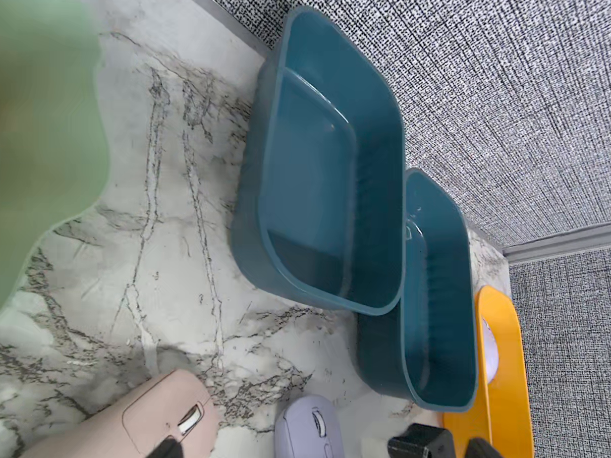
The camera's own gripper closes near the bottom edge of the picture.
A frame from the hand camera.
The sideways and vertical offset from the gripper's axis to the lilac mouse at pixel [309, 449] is 0.006 m left and 0.139 m down.
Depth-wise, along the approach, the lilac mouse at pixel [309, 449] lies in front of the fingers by 0.102 m.
